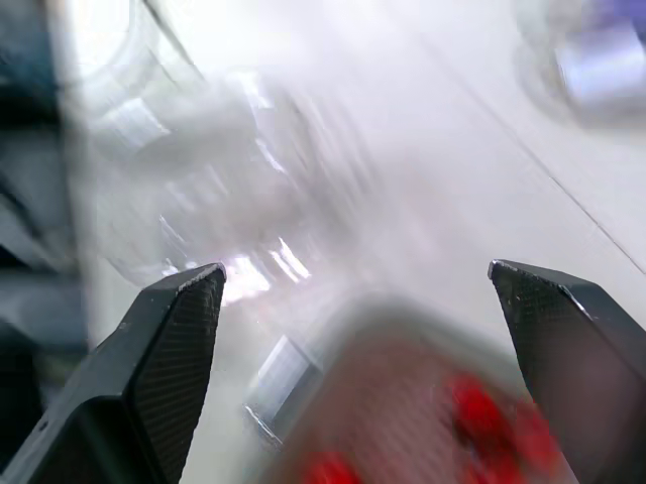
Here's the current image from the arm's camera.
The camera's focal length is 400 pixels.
Ranking pixel <298, 216> and pixel <433, 402> by depth, the farther comes out as pixel <298, 216>.
The 3D distance between pixel <207, 64> and pixel <298, 216> comes to 9 inches.
The distance from the camera to pixel <526, 366> comes out to 3 inches.
Between pixel <587, 81> and pixel <207, 64>, the greater distance from the camera belongs to pixel <207, 64>.
In the real scene, pixel <546, 174> and pixel <433, 402> are separated by 9 inches, point to point.
